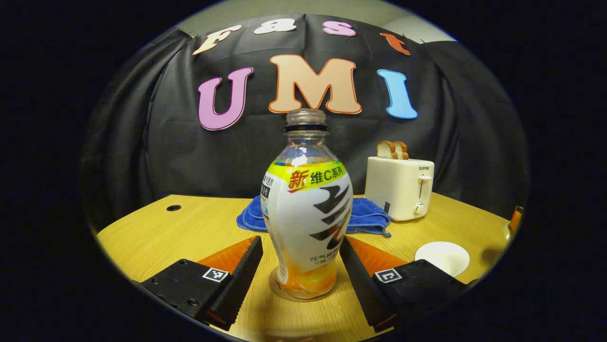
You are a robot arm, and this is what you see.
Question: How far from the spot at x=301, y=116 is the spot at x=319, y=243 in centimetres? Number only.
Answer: 10.3

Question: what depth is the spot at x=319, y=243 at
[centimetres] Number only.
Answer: 9.8

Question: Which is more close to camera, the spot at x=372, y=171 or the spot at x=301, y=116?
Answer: spot at x=301, y=116

